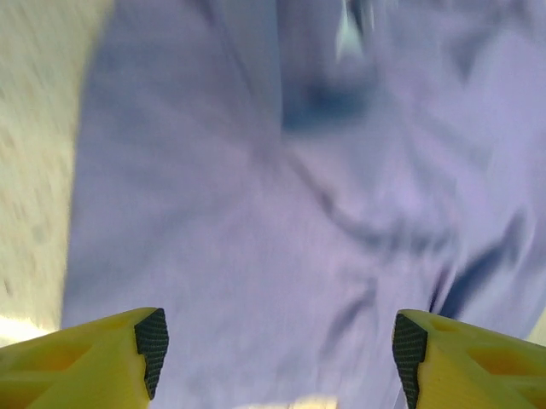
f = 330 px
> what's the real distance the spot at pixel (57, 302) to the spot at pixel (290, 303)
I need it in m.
~0.128 m.
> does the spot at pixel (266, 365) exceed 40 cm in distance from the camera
No.
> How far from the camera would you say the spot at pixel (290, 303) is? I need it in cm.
~21.3 cm.
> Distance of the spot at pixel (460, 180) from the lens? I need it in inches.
~10.2 in.
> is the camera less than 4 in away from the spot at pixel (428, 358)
Yes.
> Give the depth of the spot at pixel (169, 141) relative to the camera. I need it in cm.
~16.6 cm.
